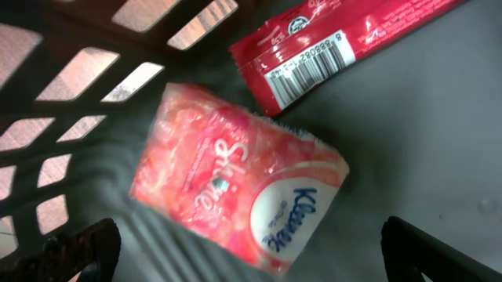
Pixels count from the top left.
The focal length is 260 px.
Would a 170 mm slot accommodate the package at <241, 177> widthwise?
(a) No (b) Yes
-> b
